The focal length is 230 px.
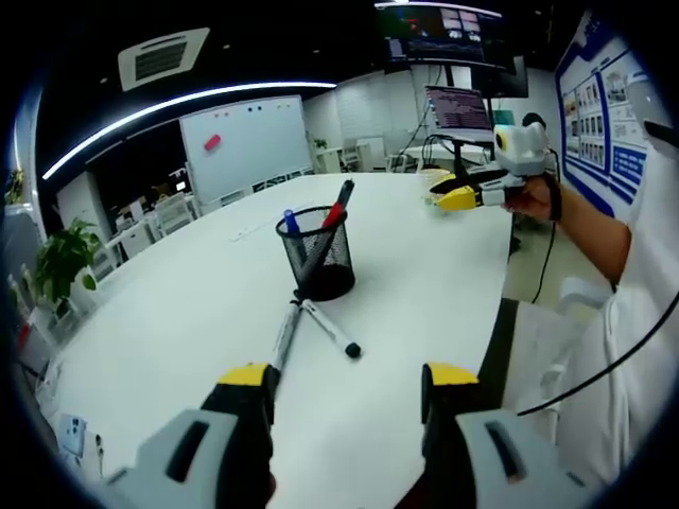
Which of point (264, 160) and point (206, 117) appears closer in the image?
point (206, 117)

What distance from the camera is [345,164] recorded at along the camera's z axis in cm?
457.9

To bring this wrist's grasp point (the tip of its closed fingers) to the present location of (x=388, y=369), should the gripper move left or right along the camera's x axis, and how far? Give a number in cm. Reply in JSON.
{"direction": "right", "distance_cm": 4.0}

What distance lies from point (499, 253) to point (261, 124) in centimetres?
150.1

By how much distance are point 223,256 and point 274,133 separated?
1.204 metres

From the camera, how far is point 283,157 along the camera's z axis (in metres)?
1.400

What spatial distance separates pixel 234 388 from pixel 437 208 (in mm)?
464

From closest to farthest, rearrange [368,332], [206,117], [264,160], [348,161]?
[368,332] → [206,117] → [264,160] → [348,161]

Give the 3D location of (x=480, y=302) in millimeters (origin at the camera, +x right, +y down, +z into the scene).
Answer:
(156, 53, 226)

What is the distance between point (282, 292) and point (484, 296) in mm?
271

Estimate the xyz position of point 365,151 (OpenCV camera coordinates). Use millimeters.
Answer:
(396, -2383, 4549)

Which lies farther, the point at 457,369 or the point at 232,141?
the point at 232,141

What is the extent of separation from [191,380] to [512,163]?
484 millimetres

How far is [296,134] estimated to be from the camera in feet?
4.619

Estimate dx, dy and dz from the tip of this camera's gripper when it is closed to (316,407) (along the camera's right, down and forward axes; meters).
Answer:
(-0.024, 0.076, 0.032)

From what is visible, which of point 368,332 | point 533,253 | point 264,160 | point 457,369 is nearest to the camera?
point 457,369

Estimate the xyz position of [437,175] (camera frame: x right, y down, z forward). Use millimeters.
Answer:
(177, -162, 391)

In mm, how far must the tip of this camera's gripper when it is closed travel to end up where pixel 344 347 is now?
84

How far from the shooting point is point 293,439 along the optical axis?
131mm

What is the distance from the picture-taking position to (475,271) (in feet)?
0.900

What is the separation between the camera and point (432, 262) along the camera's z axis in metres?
0.314

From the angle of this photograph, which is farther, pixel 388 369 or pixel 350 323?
pixel 350 323

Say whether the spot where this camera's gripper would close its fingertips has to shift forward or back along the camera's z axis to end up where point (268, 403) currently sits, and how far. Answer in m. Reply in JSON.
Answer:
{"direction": "back", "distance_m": 0.041}

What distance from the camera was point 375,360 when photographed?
19.3 centimetres

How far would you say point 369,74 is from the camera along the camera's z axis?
400.6cm

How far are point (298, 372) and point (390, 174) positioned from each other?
3.000 ft

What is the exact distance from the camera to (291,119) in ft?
4.381
